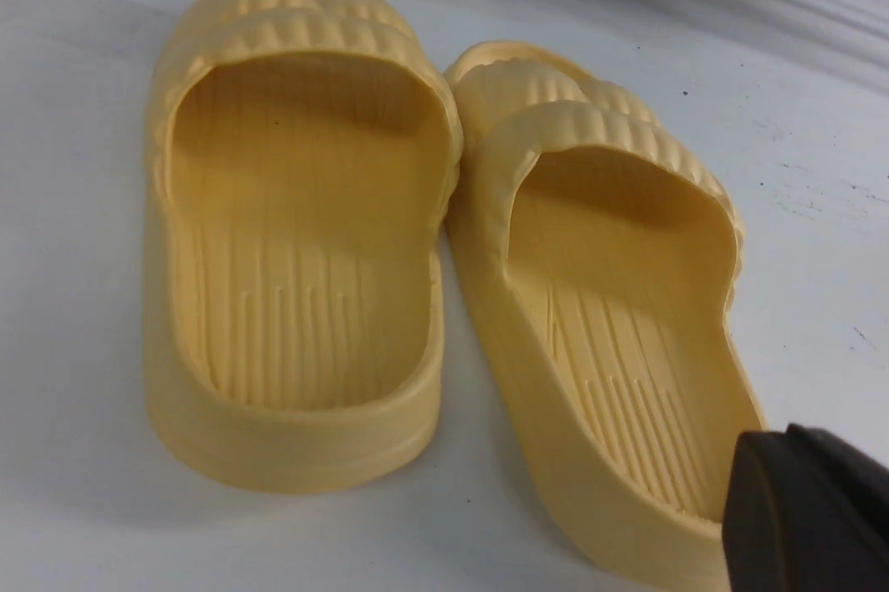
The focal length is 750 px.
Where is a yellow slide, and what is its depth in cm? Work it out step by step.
Position in the image: (619, 325)
Edges: (476, 331), (732, 302)
Apparent size = sqrt((732 - 476)**2 + (331 - 302)**2) = 258 px
Physical size ~ 9.3 cm
Distance from the camera = focal length * physical size / apparent size = 750 * 9.3 / 258 = 27.0 cm
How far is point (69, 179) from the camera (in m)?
0.25
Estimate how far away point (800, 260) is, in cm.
35.7
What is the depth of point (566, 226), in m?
0.30
